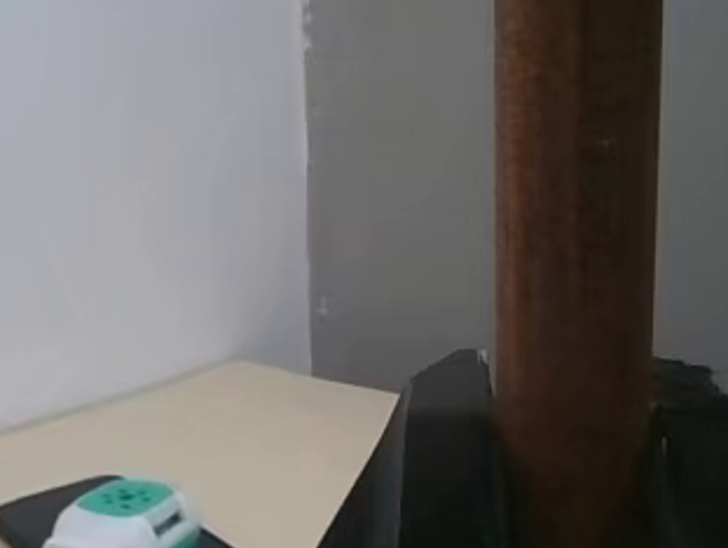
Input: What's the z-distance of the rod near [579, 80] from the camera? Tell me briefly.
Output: Around 2.6 inches.
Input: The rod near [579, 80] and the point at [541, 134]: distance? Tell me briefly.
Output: Around 0.2 inches, point to point.
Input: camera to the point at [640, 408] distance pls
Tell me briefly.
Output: Close to 2.7 inches.
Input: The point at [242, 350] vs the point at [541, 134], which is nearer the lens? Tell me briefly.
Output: the point at [541, 134]
